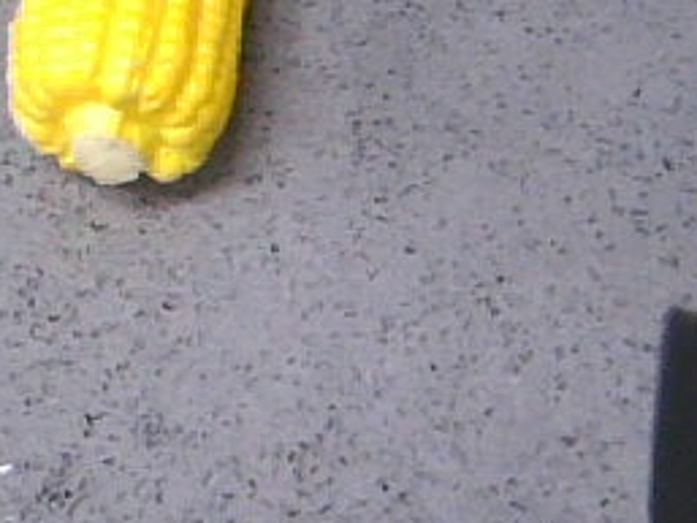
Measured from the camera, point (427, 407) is 11.2 inches away.
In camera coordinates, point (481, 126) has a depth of 12.7 inches.
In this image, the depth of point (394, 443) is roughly 11.1 inches.
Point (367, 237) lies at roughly 12.0 inches from the camera.
